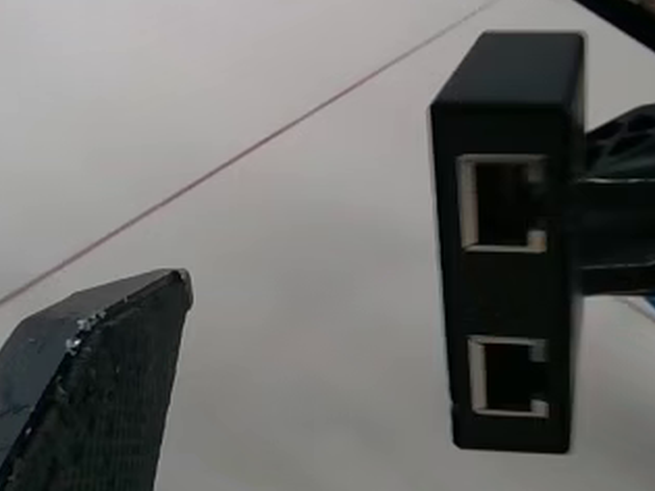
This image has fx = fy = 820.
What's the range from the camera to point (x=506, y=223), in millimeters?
129 mm

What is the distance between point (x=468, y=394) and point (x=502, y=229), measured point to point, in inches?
1.4 in

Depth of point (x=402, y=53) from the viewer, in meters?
0.454 m

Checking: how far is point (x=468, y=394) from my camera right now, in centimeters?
14.7 cm

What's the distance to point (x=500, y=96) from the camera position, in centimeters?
12.3 cm

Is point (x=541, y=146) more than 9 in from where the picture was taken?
nope

